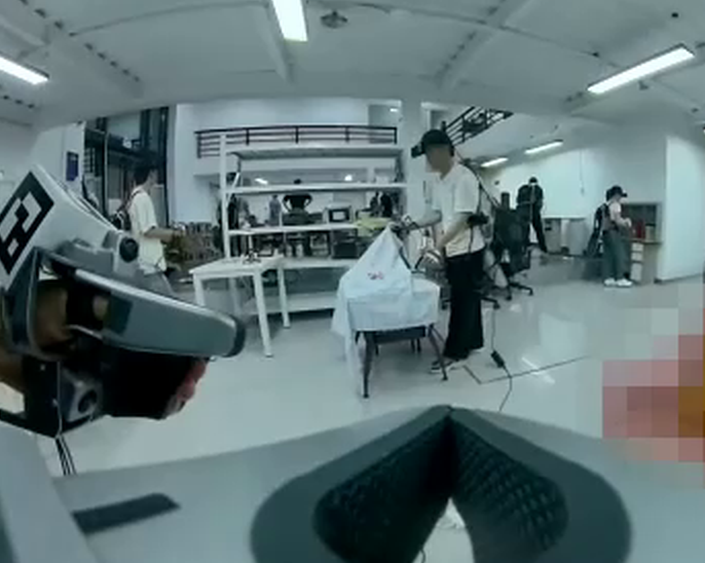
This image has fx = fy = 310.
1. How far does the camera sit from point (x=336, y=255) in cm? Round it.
340 cm.
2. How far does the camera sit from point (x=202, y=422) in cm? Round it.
178 cm.
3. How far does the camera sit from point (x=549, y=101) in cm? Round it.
357 cm.
